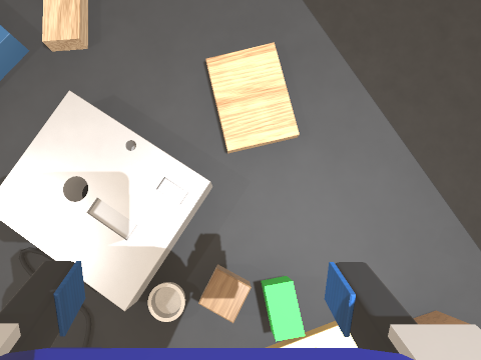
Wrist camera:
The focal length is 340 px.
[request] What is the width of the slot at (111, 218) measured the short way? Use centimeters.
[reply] 1.7 centimetres
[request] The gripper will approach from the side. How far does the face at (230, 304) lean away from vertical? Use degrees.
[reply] 90°
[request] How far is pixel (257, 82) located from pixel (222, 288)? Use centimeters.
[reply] 21.1 centimetres
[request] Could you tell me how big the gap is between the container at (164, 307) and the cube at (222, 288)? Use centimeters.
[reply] 1.5 centimetres
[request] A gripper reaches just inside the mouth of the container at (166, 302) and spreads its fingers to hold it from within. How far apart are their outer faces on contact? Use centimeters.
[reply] 2.9 centimetres
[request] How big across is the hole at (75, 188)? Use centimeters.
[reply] 2.5 centimetres
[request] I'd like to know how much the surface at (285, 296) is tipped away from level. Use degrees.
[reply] 0°
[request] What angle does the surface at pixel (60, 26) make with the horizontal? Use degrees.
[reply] 0°
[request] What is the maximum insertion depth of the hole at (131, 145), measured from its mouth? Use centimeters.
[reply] 1.9 centimetres
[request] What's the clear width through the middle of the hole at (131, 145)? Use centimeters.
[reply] 1.1 centimetres
